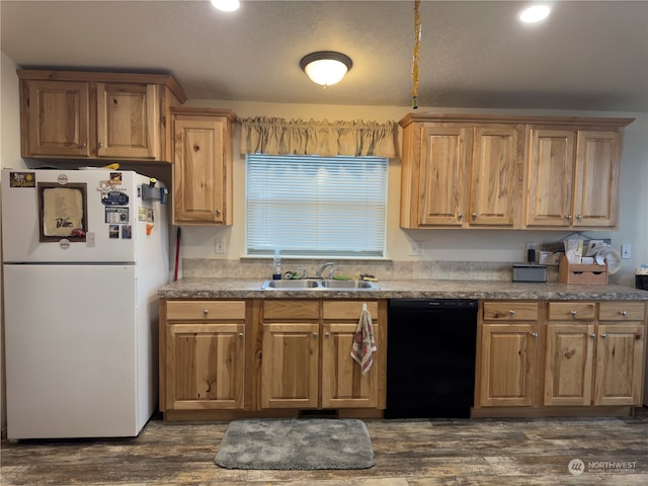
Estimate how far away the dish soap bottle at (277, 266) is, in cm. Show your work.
Opposite edges: (277, 249), (277, 280)
Physical span ≈ 25.5 cm
Span in pixels = 280 − 249 = 31 px
Focal length ≈ 360 px
Distance from the camera = focal length × physical span / span in pixels = 360 × 25.5 / 31 = 296.1 cm
